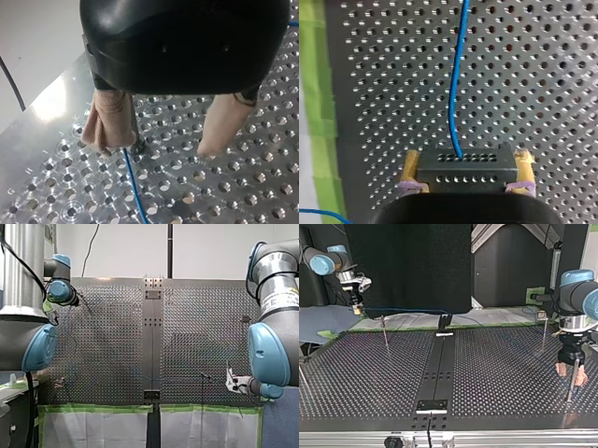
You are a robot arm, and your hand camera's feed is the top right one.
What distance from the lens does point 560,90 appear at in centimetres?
31.8

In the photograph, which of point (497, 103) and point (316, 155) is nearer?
point (497, 103)

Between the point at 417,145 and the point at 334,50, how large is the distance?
158mm

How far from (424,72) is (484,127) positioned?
0.328 ft

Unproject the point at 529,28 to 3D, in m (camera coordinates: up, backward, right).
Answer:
(0.092, -0.308, 0.089)

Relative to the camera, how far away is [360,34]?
1.133ft

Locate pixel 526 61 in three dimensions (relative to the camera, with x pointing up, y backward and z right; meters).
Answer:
(0.058, -0.316, 0.088)

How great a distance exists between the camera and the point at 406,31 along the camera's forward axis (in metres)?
0.338

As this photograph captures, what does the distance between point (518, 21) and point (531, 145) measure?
15.0 centimetres

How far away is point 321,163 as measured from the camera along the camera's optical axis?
41.8 cm

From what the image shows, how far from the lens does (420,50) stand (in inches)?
13.32

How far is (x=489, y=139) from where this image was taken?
354 millimetres

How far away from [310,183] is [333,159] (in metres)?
0.064

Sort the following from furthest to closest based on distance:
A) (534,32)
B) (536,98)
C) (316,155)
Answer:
(316,155) → (536,98) → (534,32)

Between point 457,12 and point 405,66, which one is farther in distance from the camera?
point 405,66

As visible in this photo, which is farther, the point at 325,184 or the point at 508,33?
the point at 325,184

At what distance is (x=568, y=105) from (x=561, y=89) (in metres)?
0.021

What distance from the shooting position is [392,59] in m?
0.347

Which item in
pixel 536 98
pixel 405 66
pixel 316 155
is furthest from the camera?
pixel 316 155

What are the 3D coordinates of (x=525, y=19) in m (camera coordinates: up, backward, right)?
(0.100, -0.303, 0.083)

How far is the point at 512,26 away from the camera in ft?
1.015

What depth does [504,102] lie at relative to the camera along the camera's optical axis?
335 millimetres

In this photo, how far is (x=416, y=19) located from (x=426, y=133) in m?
0.140
